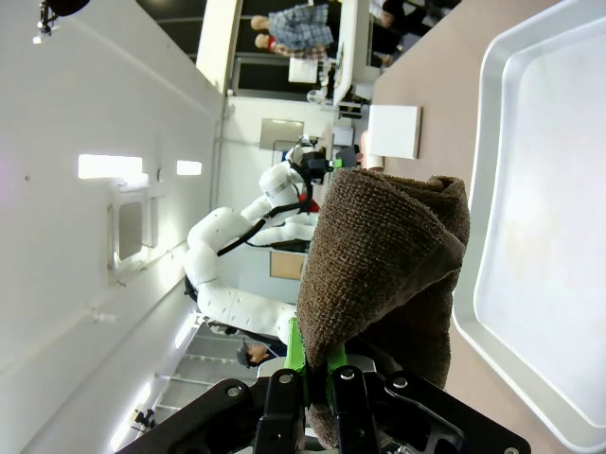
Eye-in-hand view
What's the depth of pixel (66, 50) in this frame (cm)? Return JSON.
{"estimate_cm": 173.7}
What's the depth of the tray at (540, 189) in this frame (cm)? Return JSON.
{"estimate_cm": 28.9}
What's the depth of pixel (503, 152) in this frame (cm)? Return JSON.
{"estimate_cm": 35.6}
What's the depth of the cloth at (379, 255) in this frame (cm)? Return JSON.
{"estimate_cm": 12.1}
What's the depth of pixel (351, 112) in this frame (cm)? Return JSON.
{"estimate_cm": 595.8}
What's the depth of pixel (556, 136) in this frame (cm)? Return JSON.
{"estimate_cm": 26.2}
